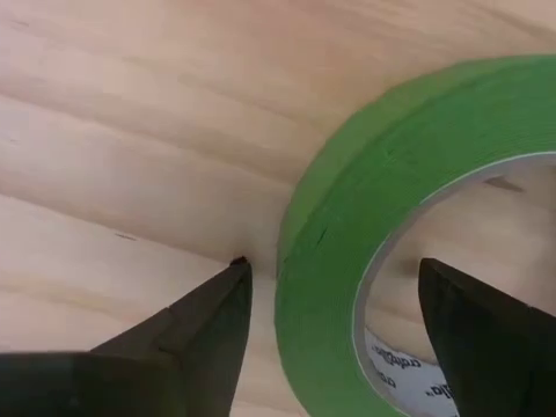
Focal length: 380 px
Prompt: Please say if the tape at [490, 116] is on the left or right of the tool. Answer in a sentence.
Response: Compared with the jaws, the tape at [490, 116] is off to the right.

